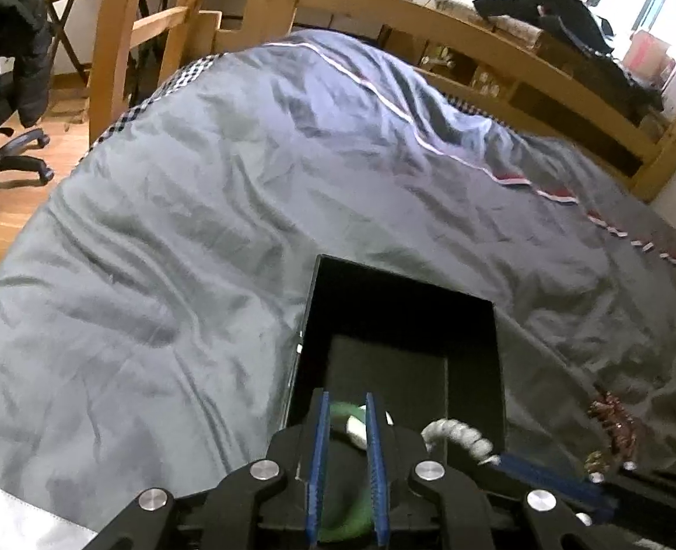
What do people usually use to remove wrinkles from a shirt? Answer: An iron
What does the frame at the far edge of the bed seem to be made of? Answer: Wood
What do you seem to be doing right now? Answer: Putting items in or taking them out of a box
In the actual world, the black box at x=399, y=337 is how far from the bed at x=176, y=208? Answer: 18.7 centimeters
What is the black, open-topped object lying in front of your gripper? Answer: A box
